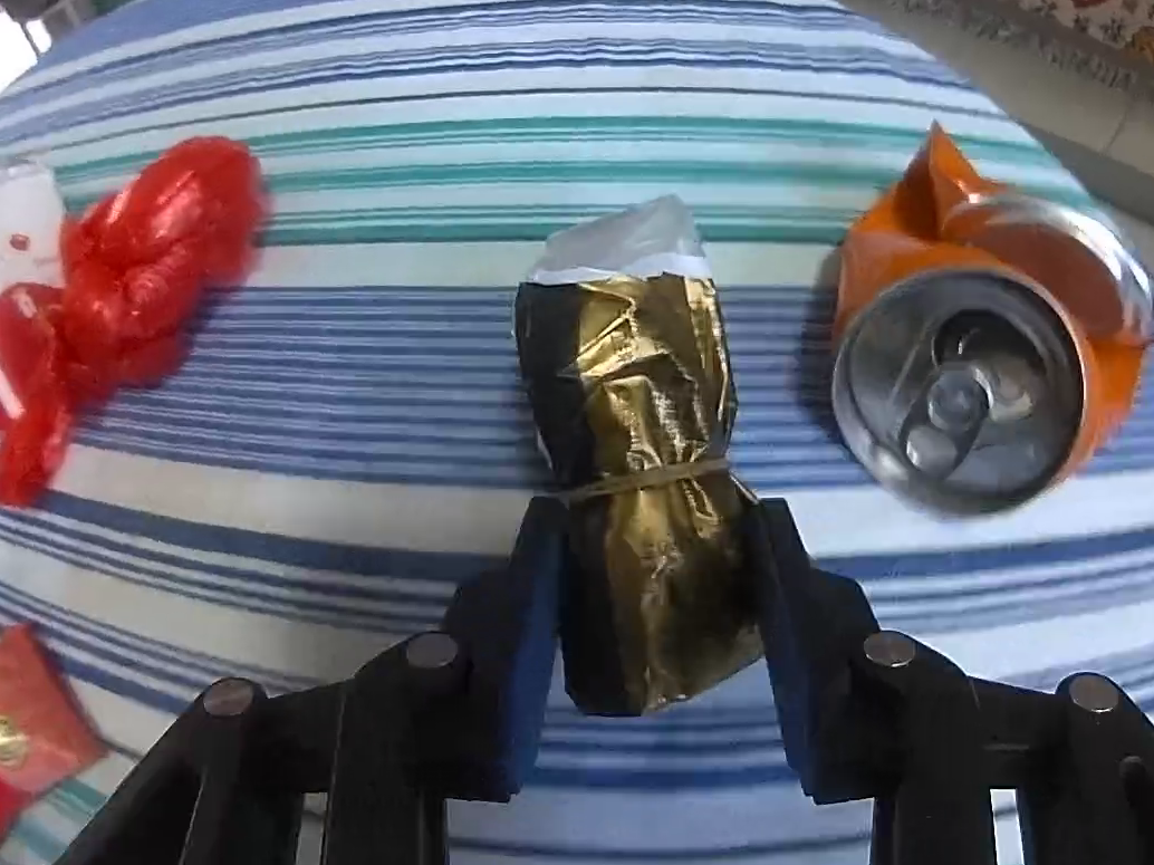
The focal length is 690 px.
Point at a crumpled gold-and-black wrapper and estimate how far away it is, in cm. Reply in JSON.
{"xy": [637, 410], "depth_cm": 10.4}
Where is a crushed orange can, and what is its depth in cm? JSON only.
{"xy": [983, 343], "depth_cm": 11.0}
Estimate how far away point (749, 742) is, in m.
0.10
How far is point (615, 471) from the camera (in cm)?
10.3
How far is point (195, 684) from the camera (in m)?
0.10
